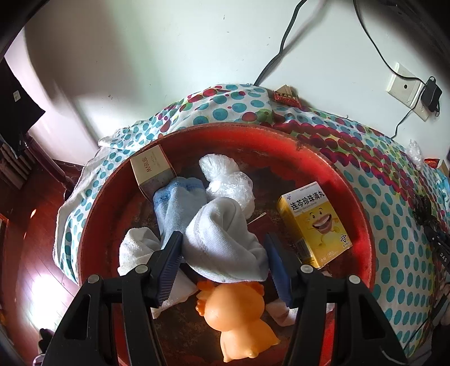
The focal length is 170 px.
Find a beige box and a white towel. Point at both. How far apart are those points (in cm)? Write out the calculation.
Beige box: pixel (153, 172), depth ~ 17.3 cm
White towel: pixel (219, 247), depth ~ 9.0 cm
Difference in the image plane ~ 8.8 cm
Depth difference = 17.3 - 9.0 = 8.3 cm
Total distance = sqrt(difference in the image plane**2 + depth difference**2) = sqrt(8.8**2 + 8.3**2) = 12.1 cm
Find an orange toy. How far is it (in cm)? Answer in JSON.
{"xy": [232, 309], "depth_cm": 10.9}
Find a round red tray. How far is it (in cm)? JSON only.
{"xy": [278, 163], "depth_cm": 23.3}
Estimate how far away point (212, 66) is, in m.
0.303
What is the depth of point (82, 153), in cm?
76.3
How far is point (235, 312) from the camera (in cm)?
10.8
